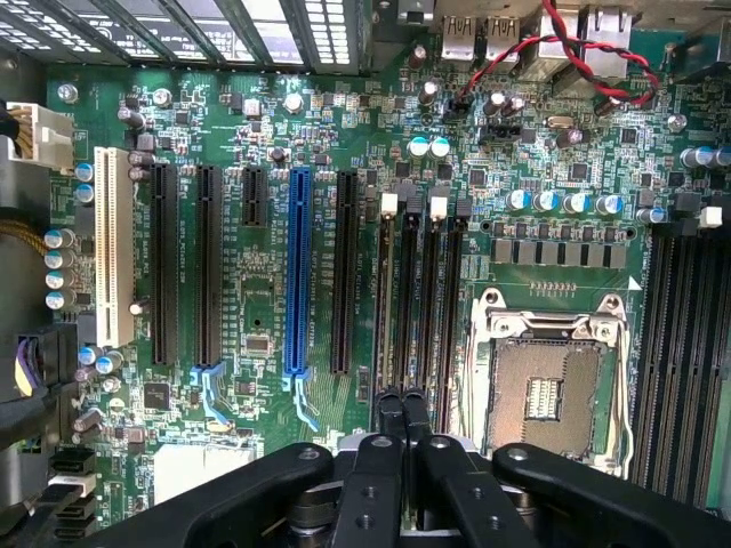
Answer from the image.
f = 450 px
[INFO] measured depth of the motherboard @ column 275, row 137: 8 inches
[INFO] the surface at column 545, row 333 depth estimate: 8 inches
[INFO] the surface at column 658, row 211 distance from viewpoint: 8 inches
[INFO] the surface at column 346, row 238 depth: 8 inches
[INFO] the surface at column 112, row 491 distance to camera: 9 inches
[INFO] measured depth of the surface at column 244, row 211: 8 inches
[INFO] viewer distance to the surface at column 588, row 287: 8 inches
